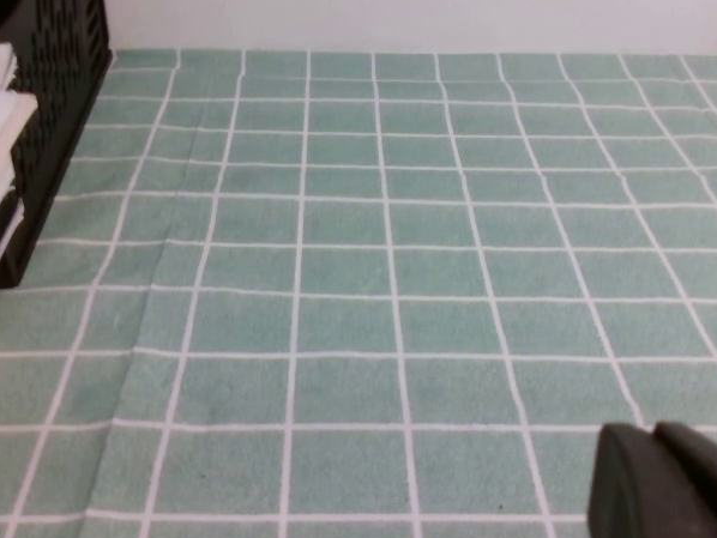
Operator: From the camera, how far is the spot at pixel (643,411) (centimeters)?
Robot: 26.6 centimeters
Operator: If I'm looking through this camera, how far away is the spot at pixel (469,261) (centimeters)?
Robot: 32.3 centimeters
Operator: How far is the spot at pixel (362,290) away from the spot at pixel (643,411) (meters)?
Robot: 0.117 meters
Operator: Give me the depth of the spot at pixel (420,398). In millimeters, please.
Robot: 264 millimeters
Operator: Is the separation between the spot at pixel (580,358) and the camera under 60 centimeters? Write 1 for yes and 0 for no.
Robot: 1
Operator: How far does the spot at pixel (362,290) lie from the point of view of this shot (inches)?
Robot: 12.0 inches
